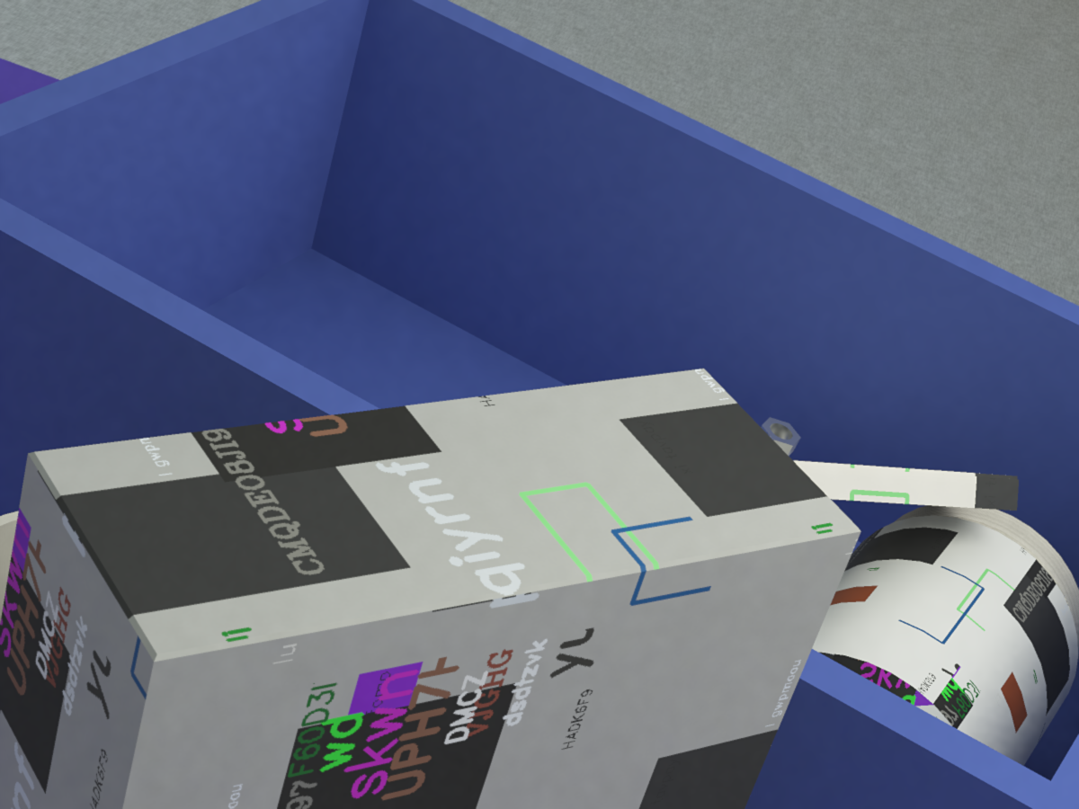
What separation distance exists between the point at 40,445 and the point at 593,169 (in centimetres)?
25.3

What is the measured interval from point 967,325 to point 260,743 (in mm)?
425

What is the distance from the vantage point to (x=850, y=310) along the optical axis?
2.586ft

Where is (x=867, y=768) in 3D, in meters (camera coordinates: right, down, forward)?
(0.080, 0.089, 0.552)

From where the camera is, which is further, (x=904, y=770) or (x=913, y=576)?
(x=913, y=576)

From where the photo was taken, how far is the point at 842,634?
2.104 feet

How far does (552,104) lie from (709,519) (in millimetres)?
390

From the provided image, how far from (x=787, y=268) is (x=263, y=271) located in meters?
0.207

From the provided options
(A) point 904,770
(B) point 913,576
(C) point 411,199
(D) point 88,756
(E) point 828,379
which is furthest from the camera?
(C) point 411,199

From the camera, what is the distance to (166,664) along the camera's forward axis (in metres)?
0.376

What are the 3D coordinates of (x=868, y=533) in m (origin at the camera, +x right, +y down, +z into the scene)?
(0.120, 0.047, 0.819)

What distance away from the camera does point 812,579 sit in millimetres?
462

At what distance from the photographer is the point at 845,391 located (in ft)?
2.629

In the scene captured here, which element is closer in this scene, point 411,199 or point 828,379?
point 828,379

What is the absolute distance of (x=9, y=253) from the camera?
62.8 cm

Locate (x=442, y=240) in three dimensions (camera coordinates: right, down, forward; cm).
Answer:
(-3.7, -6.3, 86.2)

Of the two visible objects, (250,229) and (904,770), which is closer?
(904,770)

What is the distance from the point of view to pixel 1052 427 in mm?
767

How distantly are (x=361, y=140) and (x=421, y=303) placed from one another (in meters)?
0.067

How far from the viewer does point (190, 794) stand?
1.311 feet

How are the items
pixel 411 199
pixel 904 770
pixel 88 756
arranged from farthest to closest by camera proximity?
pixel 411 199, pixel 904 770, pixel 88 756

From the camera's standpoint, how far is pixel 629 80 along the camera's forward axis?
3455 mm

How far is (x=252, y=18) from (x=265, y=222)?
95 mm
